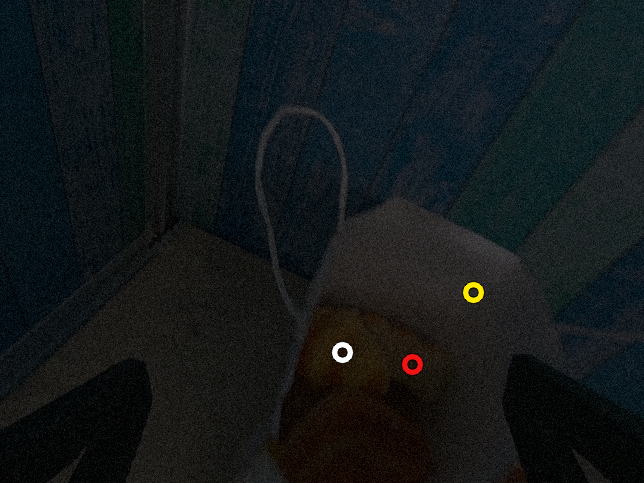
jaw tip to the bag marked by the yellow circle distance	26.9 centimeters
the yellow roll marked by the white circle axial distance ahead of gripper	14.8 centimeters
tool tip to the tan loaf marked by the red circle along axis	17.4 centimeters
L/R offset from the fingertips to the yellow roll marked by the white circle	right 1.2 centimeters
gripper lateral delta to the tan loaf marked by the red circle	right 7.2 centimeters
